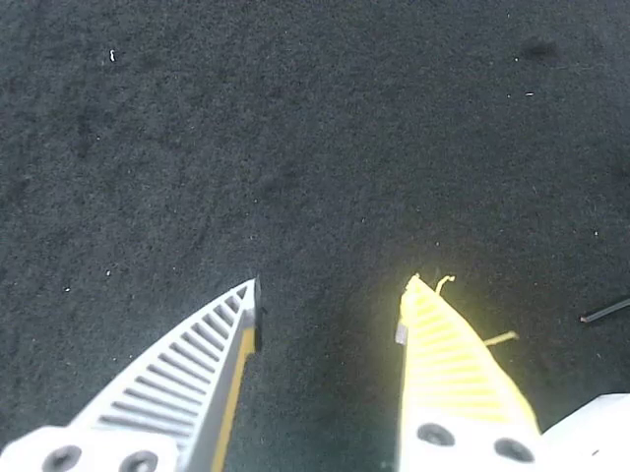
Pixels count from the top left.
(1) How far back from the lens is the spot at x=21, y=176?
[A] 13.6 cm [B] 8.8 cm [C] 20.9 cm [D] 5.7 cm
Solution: [C]
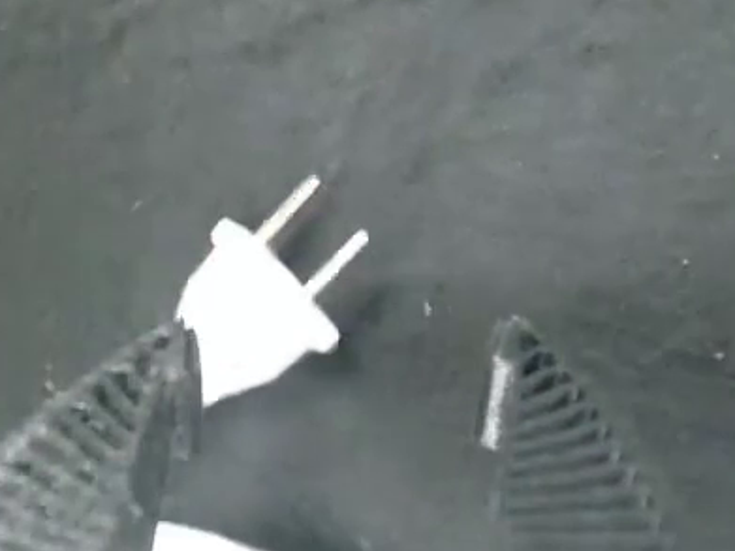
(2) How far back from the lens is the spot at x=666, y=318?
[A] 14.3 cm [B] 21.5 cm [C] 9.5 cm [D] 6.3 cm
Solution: [A]
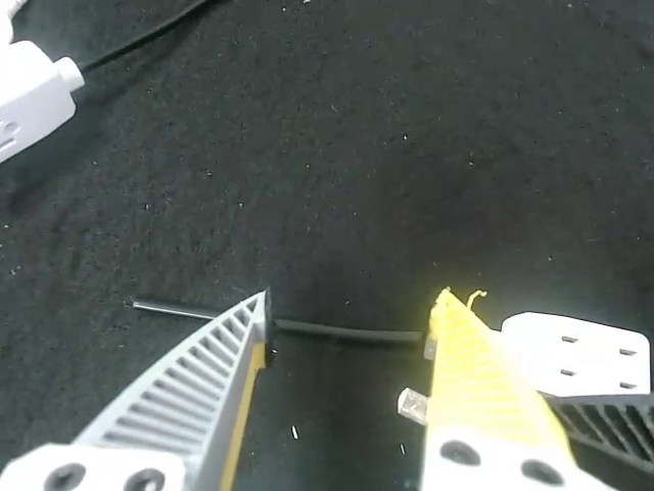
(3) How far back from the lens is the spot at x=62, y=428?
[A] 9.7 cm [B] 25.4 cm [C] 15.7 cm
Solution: [C]
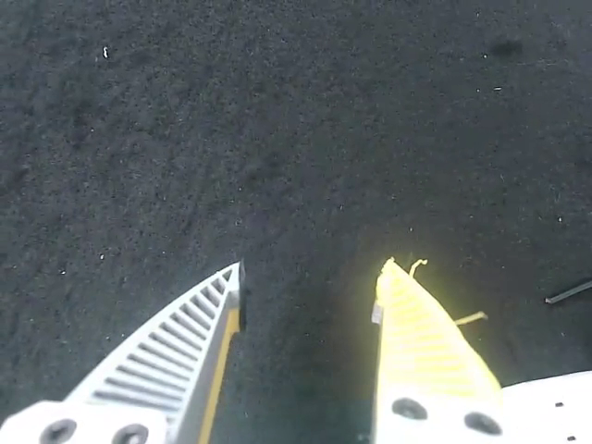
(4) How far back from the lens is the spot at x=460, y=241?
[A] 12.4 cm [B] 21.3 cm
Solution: [B]
